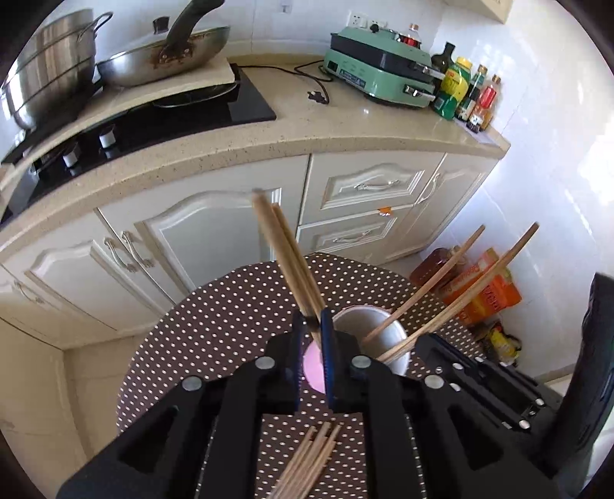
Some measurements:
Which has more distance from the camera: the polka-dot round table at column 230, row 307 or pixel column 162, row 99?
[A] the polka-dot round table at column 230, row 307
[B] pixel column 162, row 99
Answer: [B]
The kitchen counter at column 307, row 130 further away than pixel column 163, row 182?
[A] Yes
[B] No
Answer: [A]
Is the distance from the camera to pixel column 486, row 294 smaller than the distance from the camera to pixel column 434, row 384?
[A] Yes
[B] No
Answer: [B]
